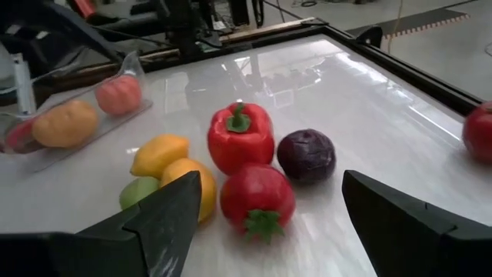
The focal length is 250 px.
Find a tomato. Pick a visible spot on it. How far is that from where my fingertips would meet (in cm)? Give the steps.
Where the fingertips would meet: at (274, 183), depth ≈ 10.9 cm
Tomato: at (257, 193), depth ≈ 20.6 cm
Ahead = object depth - fingertip depth = 20.6 - 10.9 = 9.7 cm
Right of the fingertips ≈ -0.5 cm
Down from the fingertips ≈ 2.5 cm
Total distance = sqrt(ahead^2 + right^2 + down^2) = sqrt(9.7^2 + (-0.5)^2 + 2.5^2) = 10.0 cm
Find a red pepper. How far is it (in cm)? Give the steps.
Pixel: (241, 143)
Edges: (208, 145), (271, 127)
Size in the image = sqrt((271 - 208)^2 + (145 - 127)^2) = 66 px
Physical size ≈ 7.0 cm
Distance from the camera = focal length * physical size / size in the image = 250 * 7.0 / 66 = 26.5 cm
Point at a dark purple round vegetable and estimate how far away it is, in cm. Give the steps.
Pixel: (306, 157)
Edges: (277, 156), (334, 156)
Size in the image = 334 - 277 = 57 px
Physical size ≈ 5.9 cm
Distance from the camera = focal length * physical size / size in the image = 250 * 5.9 / 57 = 25.9 cm
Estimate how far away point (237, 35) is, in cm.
68.6
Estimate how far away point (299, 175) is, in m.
0.258
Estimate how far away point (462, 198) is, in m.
0.240
